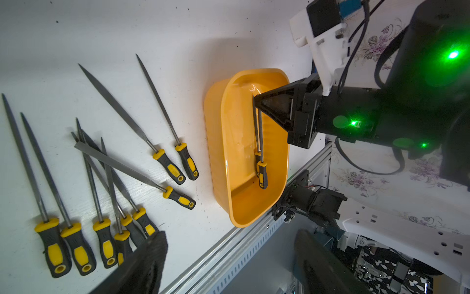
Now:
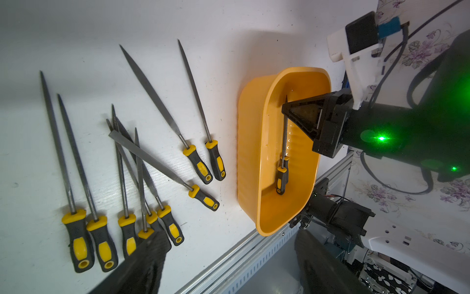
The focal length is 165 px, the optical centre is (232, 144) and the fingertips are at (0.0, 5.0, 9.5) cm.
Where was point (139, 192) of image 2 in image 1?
[111, 197]
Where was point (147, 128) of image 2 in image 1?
[114, 137]
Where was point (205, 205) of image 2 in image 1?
[181, 204]
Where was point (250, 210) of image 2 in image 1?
[225, 205]
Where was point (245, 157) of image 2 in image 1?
[215, 156]
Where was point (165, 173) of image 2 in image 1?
[137, 178]
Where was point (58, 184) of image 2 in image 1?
[28, 195]
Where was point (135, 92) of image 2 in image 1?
[98, 105]
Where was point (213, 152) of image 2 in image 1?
[183, 154]
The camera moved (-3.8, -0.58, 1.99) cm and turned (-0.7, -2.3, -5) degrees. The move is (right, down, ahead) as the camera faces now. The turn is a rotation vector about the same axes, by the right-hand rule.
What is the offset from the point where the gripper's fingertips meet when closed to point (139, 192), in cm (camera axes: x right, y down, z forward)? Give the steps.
In image 1: (111, 197)
Lens distortion: small
Without the rotation = (111, 197) rotated by (0.7, 2.3, 5) degrees = (117, 183)
Parallax in x = 117 − 139 = -22 px
Pixels from centre = 117 − 232 = -115 px
Depth = (focal length × move right − pixels from centre × move ahead) / parallax = (165 × (-3.8) − (-115) × 1.99) / (-22) = (-627 − (-228.85)) / (-22) = -398.15 / (-22) = 18.1 cm
Right of the camera ≈ -10.2 cm
Down from the camera ≈ 4.9 cm
From the fingertips = (right, down, depth) − fingertips = (-10.2, 4.9, 18.1) − (0.0, 5.0, 9.5) = (-10.2, -0.1, 8.6) cm
Between the fingers? no
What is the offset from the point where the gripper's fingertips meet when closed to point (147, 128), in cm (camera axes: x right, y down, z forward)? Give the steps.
In image 1: (114, 137)
Lens distortion: small
Without the rotation = (114, 137) rotated by (0.7, 2.3, 5) degrees = (125, 125)
Parallax in x = 125 − 147 = -22 px
Pixels from centre = 125 − 232 = -107 px
Depth = (focal length × move right − pixels from centre × move ahead) / parallax = (165 × (-3.8) − (-107) × 1.99) / (-22) = (-627 − (-212.93)) / (-22) = -414.07 / (-22) = 18.8 cm
Right of the camera = (x − centre x) × depth / focal length = (147 − 232) × 18.8 / 165 = -9.7 cm
Down from the camera = (y − centre y) × depth / focal length = (128 − 144) × 18.8 / 165 = -1.8 cm
From the fingertips = (right, down, depth) − fingertips = (-9.7, -1.8, 18.8) − (0.0, 5.0, 9.5) = (-9.7, -6.8, 9.3) cm
Between the fingers? no
